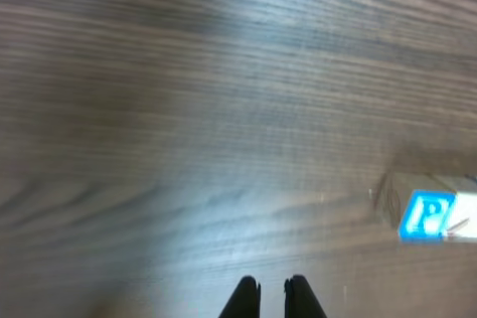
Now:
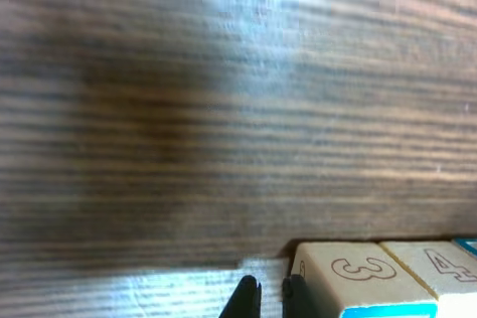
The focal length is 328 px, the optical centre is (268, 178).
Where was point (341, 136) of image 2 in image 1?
[420, 88]
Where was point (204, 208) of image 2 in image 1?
[344, 121]
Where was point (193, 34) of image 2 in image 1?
[357, 28]
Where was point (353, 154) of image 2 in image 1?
[425, 99]
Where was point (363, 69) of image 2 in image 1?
[438, 51]
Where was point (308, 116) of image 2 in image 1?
[404, 75]
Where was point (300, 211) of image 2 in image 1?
[391, 128]
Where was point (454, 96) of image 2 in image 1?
out of view
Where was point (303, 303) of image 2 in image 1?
on the gripper
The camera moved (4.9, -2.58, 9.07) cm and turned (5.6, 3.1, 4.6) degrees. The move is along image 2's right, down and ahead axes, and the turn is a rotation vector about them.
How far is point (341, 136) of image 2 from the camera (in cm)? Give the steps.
Match in image 1: (420, 88)
Lens distortion: small
With the camera's turn undone = (420, 88) rotated by (-5.6, -3.1, -4.6) degrees = (390, 113)
Disparity in x = 390 − 341 = 49 px
Pixels from centre = 390 − 268 = 122 px
Depth = (focal length × move right − pixels from centre × move ahead) / disparity = (328 × 4.9 − 122 × 9.07) / 49 = (1607.2 − 1106.54) / 49 = 500.66 / 49 = 10.2 cm
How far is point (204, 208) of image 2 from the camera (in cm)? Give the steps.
Match in image 1: (344, 121)
Lens distortion: small
With the camera's turn undone = (344, 121) rotated by (-5.6, -3.1, -4.6) degrees = (321, 149)
Disparity in x = 321 − 204 = 117 px
Pixels from centre = 321 − 268 = 53 px
Depth = (focal length × move right − pixels from centre × move ahead) / disparity = (328 × 4.9 − 53 × 9.07) / 117 = (1607.2 − 480.71) / 117 = 1126.49 / 117 = 9.6 cm
